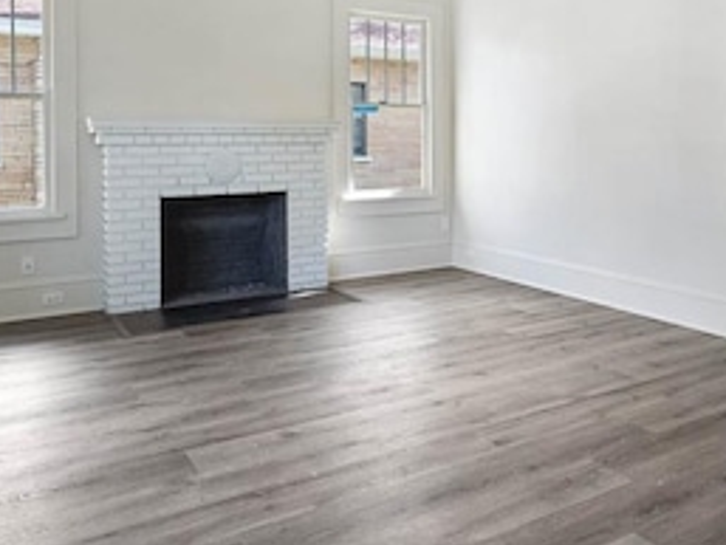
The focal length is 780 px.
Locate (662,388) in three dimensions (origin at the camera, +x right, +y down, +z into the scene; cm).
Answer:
(142, 55, 363)

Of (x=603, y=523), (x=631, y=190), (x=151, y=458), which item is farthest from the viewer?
(x=631, y=190)

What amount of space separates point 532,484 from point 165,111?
4049 millimetres

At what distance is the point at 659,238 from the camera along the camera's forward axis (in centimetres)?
477

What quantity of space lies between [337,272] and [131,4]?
250 centimetres

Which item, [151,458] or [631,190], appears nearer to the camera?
[151,458]

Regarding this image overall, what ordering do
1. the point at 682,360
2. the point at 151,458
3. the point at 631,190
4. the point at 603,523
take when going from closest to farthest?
the point at 603,523 → the point at 151,458 → the point at 682,360 → the point at 631,190

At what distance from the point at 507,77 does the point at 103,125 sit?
2.90 metres

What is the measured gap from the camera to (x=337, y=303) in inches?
225

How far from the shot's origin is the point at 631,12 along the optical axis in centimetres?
471

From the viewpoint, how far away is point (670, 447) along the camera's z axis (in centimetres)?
299

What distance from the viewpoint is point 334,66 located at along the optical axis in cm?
625

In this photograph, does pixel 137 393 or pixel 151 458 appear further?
pixel 137 393

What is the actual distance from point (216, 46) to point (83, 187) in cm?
132

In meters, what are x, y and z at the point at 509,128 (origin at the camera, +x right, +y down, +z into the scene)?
(1.18, -1.15, 6.06)

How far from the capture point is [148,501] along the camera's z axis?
293 centimetres

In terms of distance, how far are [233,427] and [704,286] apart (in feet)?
9.02

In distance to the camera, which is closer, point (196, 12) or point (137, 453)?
point (137, 453)

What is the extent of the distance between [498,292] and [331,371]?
79.8 inches

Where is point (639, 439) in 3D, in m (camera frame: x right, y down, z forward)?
(1.11, 0.65, 3.09)

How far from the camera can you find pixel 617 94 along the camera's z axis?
195 inches

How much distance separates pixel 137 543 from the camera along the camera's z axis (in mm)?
2663

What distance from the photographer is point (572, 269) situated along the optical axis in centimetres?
556
